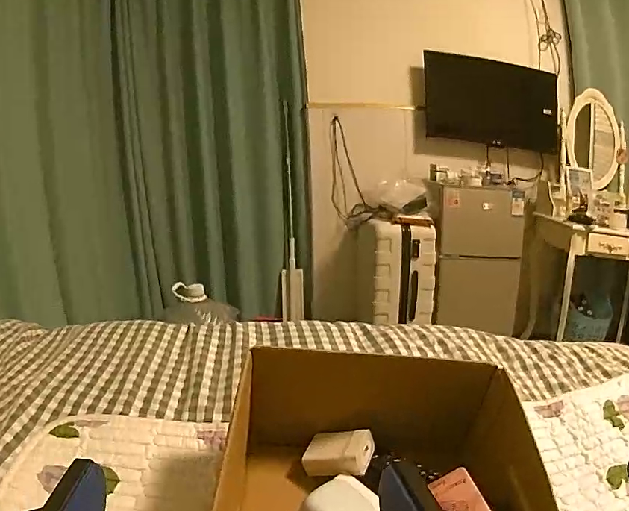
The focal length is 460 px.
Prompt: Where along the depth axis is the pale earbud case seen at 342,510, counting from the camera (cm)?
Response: Roughly 28 cm.

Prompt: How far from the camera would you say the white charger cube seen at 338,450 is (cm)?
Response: Approximately 35 cm.

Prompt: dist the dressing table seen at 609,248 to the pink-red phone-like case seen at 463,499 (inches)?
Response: Best guess: 78 in.

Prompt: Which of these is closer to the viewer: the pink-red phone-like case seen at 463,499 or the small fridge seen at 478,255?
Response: The pink-red phone-like case, by the look of it.

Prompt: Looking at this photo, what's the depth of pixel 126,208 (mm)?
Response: 2186 mm.

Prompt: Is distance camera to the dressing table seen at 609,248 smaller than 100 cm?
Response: No

